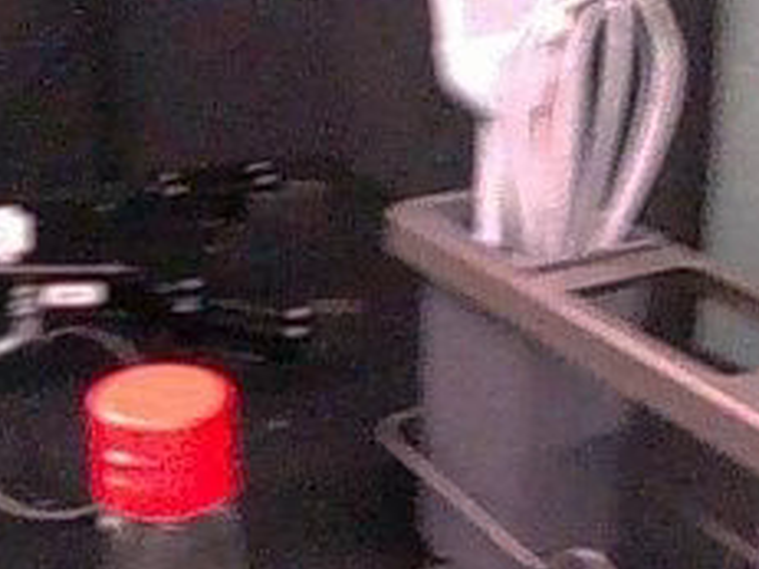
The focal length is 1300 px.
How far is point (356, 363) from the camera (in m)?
0.67
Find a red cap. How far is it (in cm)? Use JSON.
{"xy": [162, 422], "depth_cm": 26.0}
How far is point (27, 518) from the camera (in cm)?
53.8
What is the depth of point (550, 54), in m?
0.38
